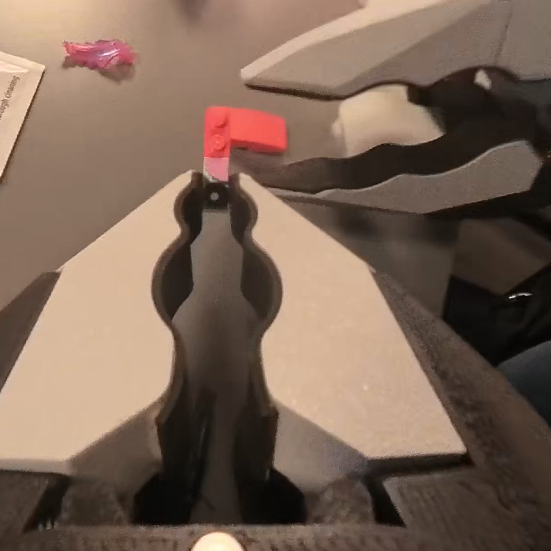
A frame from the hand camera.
Does pixel <489, 319> lie beyond 34in of the camera? Answer: No
What's the depth to pixel <334, 8>? Tell me briefly. Answer: 10.5in from the camera.
which one closer to camera, pixel <89, 300> or pixel <448, 15>? Answer in a sentence. Answer: It looks like pixel <89, 300> is nearer.
